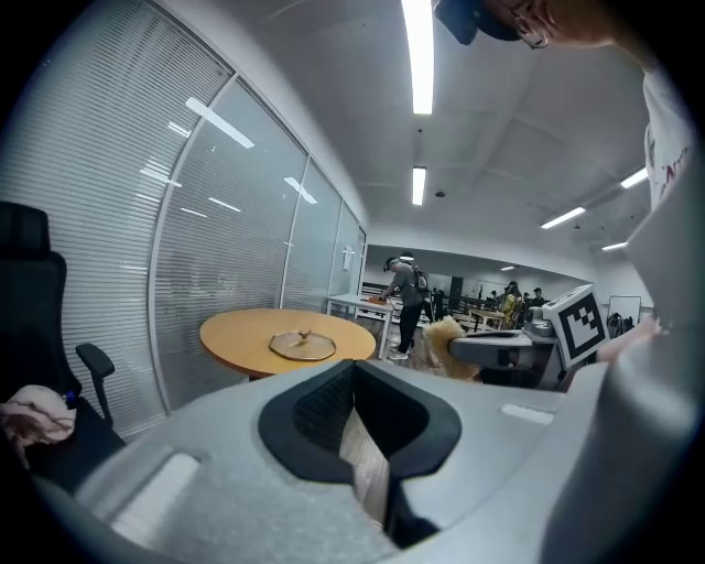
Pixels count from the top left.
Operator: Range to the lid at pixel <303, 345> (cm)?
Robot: Approx. 72.1 cm
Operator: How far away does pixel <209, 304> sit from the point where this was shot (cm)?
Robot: Approx. 91.0 cm
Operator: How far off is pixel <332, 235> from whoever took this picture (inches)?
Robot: Approx. 100.1 in
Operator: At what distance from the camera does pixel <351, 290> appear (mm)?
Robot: Approx. 3954 mm
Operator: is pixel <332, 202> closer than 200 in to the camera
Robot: Yes
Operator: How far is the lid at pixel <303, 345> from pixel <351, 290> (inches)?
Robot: Approx. 127.6 in
